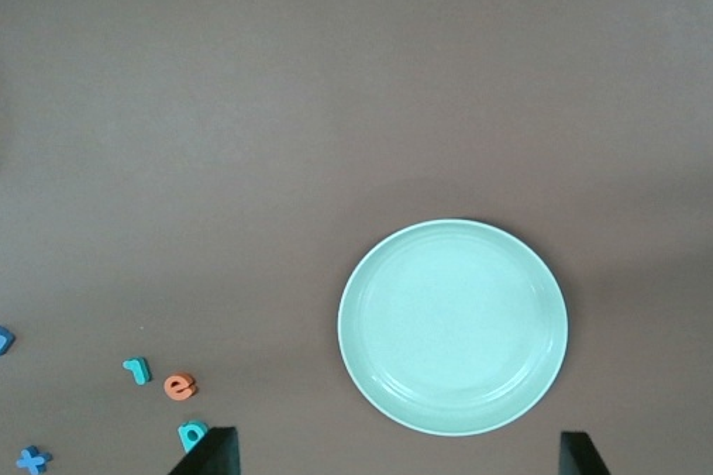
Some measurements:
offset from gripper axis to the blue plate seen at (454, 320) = 2.6 centimetres right, 4.6 centimetres down
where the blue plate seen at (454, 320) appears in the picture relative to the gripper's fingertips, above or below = above
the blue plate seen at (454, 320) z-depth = 48.9 centimetres
